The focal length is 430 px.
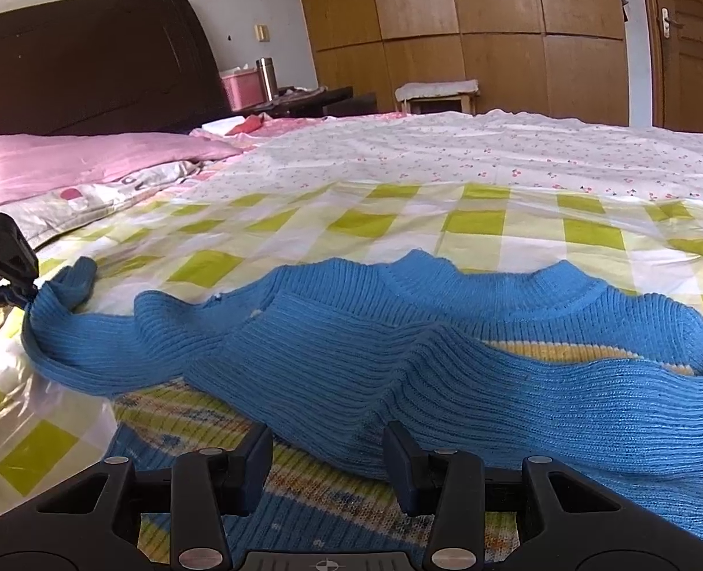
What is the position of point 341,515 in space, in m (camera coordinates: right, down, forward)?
(-0.003, 0.089, 0.152)

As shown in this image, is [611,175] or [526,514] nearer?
[526,514]

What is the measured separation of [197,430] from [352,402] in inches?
3.31

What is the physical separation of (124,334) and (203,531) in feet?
0.913

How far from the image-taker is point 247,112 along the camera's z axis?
1.461 metres

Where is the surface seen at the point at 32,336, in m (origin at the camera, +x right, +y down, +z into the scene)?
(-0.270, 0.037, 0.292)

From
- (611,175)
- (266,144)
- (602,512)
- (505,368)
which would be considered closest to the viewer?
(602,512)

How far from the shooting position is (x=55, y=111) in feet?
2.902

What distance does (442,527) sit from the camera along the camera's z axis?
6.2 centimetres

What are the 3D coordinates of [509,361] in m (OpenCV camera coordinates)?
(0.077, 0.035, 0.197)

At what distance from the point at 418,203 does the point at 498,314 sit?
0.246 m

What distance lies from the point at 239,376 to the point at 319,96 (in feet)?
5.008

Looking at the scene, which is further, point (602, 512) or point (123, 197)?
point (123, 197)

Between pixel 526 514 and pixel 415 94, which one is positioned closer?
pixel 526 514

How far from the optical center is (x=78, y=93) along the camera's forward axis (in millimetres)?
941

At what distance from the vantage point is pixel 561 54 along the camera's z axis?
5.597 ft

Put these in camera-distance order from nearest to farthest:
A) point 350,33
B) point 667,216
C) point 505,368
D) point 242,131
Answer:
point 505,368 → point 667,216 → point 242,131 → point 350,33

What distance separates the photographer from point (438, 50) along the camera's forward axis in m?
1.946

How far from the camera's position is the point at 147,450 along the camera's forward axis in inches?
7.78

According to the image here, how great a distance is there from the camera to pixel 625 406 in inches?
6.05

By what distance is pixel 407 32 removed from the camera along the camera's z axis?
77.04 inches

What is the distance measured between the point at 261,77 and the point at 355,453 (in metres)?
1.653

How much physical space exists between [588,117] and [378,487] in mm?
2227
